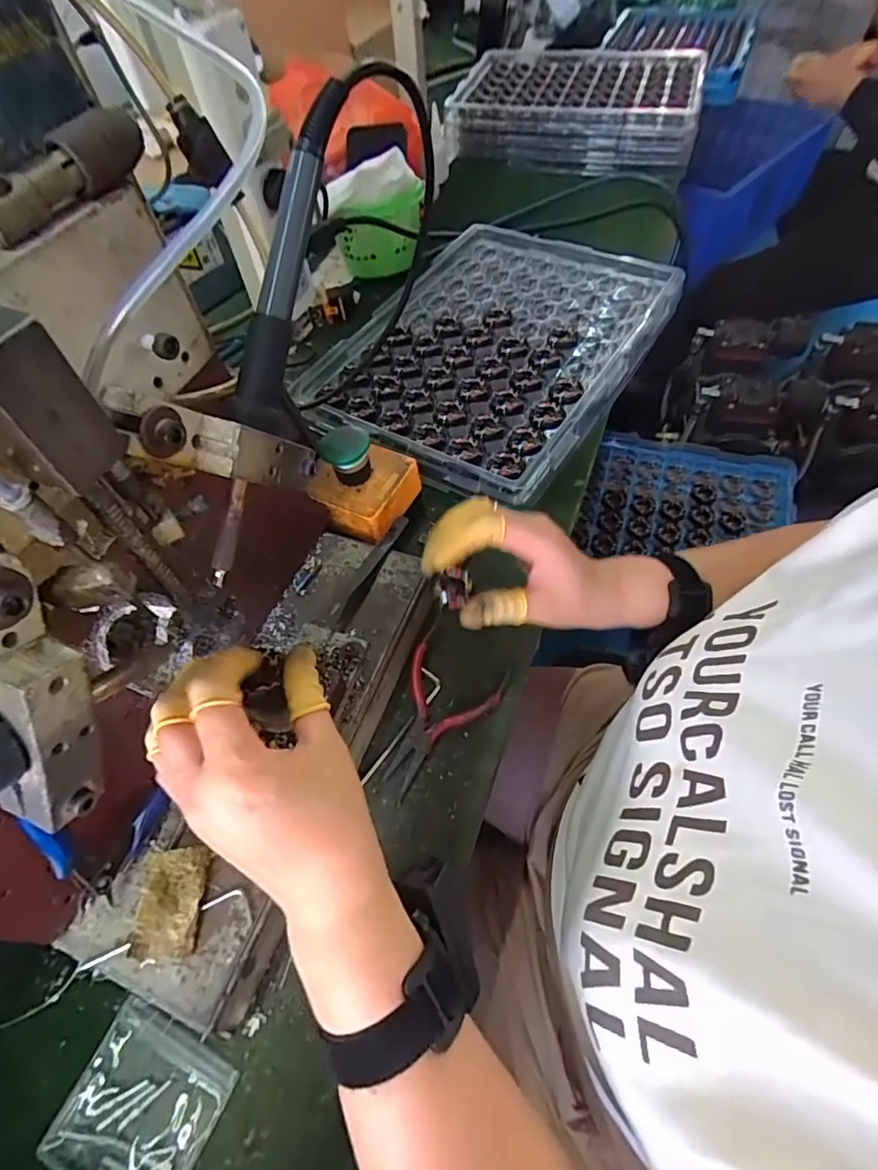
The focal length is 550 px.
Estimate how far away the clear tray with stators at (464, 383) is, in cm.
57.7
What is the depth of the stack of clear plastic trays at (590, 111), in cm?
90.0
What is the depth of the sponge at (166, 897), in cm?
29.6
